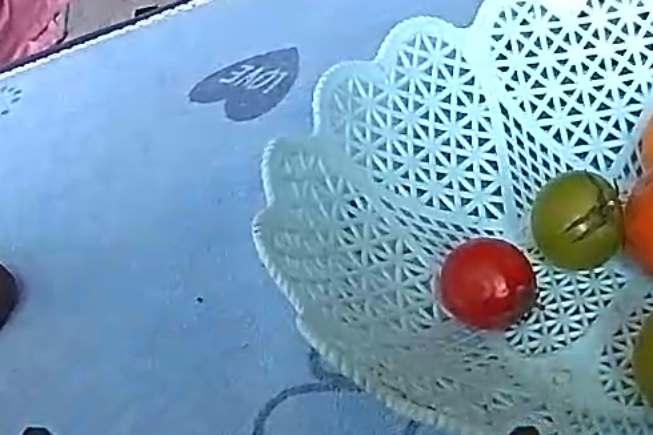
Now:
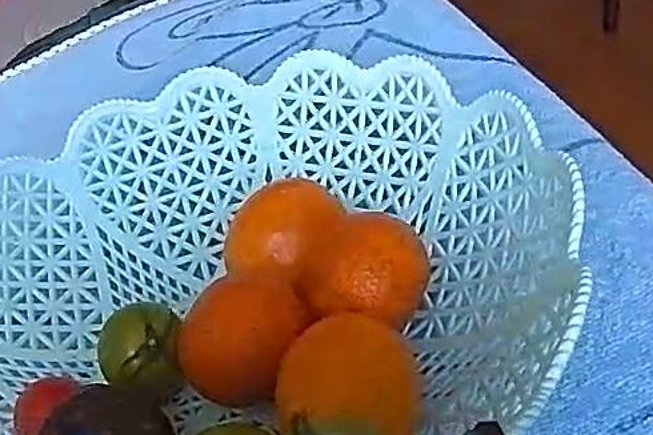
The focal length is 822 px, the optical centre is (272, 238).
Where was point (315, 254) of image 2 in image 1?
out of view
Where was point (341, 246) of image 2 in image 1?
out of view
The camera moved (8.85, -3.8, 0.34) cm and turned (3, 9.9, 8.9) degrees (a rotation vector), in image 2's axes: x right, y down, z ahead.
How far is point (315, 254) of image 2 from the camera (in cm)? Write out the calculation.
Match in image 1: out of view, so can't triangulate
Depth ≈ 23.3 cm
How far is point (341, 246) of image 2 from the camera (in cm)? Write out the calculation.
Match in image 1: out of view, so can't triangulate
Depth ≈ 22.7 cm
